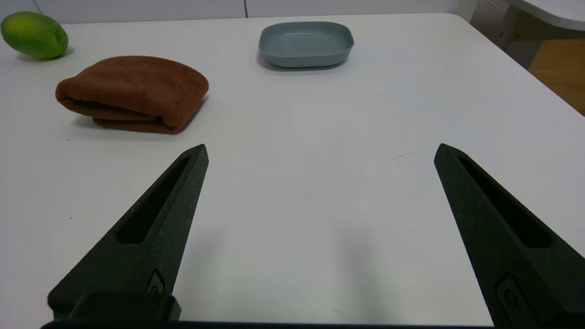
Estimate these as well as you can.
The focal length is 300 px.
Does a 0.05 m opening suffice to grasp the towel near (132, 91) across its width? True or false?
false

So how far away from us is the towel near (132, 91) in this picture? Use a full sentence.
As far as I can tell, the towel near (132, 91) is 0.285 m from the camera.

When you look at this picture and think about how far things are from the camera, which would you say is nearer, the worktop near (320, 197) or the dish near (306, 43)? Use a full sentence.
From the camera's viewpoint, the closer of the worktop near (320, 197) and the dish near (306, 43) is the worktop.

